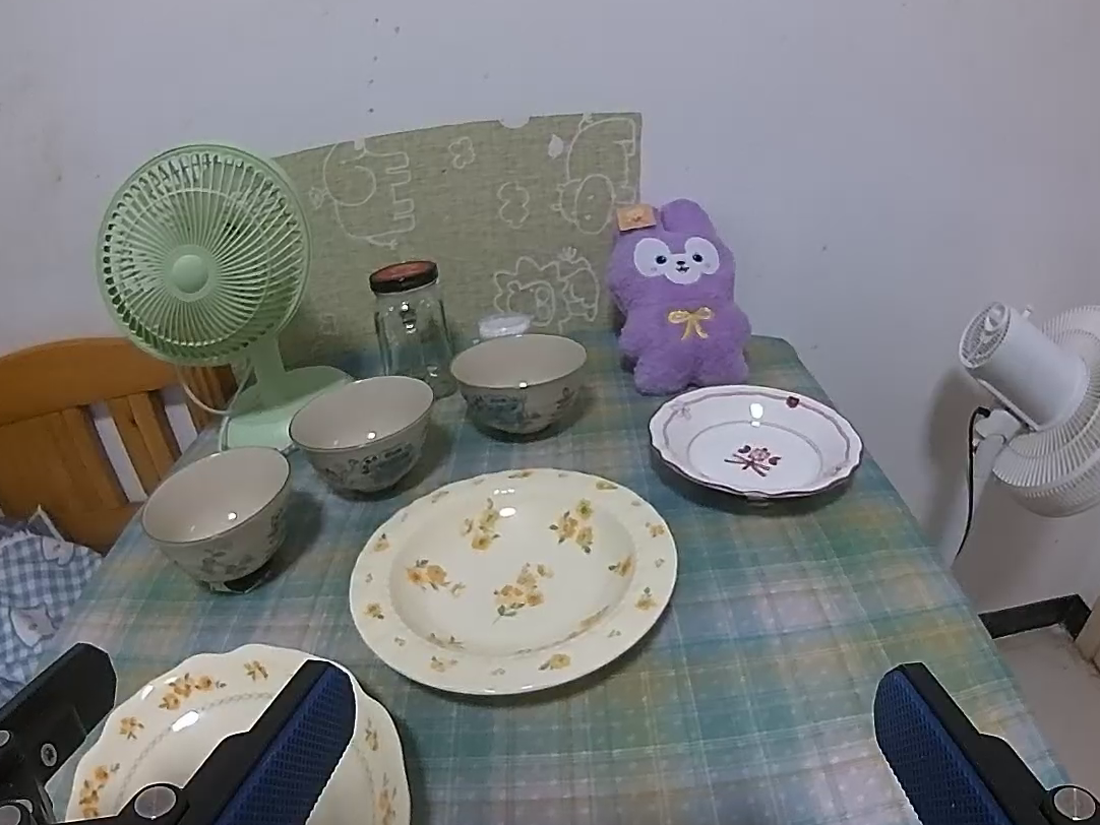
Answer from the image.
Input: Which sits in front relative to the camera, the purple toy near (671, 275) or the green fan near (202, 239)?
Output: Looks like the green fan.
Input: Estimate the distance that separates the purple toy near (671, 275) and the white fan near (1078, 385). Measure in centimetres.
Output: Roughly 50.9 cm in a straight line.
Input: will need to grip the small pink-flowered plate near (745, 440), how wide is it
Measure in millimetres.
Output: I'd estimate 173 mm.
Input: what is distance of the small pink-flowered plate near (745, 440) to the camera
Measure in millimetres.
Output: Approximately 541 mm.
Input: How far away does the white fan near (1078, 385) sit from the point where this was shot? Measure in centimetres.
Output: About 59.6 cm.
